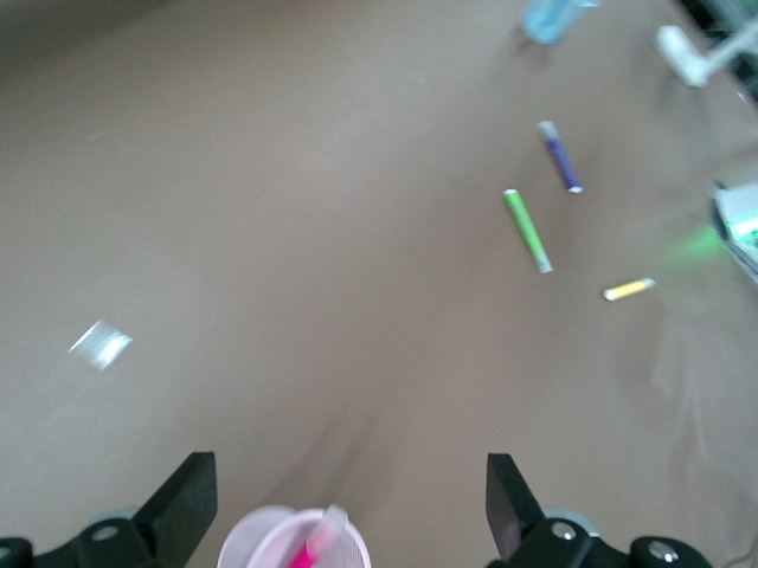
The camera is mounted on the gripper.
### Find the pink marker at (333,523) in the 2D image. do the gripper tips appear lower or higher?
Higher

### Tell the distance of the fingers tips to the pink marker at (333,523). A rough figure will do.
Approx. 19cm

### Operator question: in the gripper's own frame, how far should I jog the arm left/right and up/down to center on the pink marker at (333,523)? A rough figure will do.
Left: 2cm, down: 11cm

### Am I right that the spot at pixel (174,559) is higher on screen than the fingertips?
No

